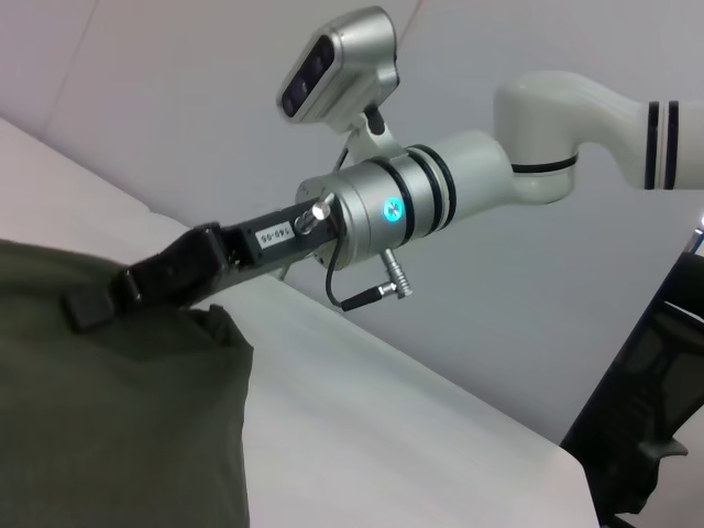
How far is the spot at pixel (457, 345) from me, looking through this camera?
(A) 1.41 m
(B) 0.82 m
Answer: B
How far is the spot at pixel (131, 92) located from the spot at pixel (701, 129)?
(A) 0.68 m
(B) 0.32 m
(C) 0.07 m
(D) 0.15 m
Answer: A
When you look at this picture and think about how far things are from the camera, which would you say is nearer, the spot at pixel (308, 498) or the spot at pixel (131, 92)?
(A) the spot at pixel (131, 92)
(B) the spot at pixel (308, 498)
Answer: B
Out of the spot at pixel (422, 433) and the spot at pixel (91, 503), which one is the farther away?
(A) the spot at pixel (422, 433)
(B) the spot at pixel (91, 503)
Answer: A
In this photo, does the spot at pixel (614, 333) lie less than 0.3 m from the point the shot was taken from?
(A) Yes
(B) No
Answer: B
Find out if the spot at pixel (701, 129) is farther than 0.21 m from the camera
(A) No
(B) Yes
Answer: B
